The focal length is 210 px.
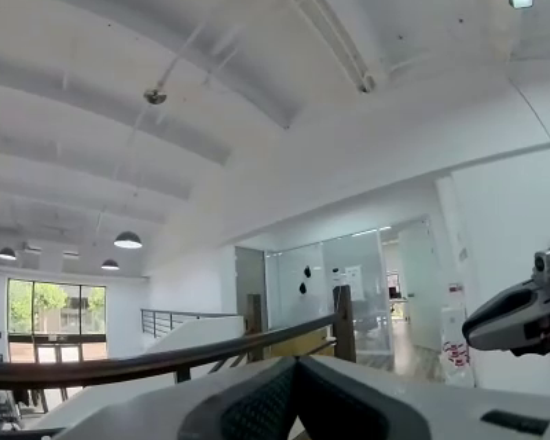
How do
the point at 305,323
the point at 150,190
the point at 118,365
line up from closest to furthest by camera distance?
the point at 118,365 < the point at 305,323 < the point at 150,190

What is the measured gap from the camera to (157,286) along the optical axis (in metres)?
5.644

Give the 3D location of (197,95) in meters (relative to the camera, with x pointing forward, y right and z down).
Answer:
(2.772, -1.108, -1.794)

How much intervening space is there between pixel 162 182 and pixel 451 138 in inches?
201.90

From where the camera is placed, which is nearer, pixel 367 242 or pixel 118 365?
pixel 118 365

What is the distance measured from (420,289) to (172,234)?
591.8 centimetres

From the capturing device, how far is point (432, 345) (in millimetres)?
2763

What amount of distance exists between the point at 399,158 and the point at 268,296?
4086 mm

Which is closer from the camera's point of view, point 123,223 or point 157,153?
point 157,153

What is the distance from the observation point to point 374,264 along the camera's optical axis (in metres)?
3.753

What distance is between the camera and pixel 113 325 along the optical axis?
17.342 feet

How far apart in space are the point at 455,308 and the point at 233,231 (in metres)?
3.492

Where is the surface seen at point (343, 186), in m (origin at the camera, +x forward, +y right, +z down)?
(2.281, 0.757, -0.393)

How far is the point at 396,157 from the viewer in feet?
6.361

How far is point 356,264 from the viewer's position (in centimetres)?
399.5

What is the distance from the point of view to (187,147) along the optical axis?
356.6cm

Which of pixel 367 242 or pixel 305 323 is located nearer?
pixel 305 323

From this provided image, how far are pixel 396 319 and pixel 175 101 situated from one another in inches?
310.37

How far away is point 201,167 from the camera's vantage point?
4.244m

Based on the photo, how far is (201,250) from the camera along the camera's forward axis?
14.068 feet

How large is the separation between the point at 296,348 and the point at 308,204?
3.108 metres

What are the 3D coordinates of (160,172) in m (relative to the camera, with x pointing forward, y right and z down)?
(4.267, -2.459, -1.071)

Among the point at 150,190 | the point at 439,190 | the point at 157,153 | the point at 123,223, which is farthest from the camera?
the point at 123,223
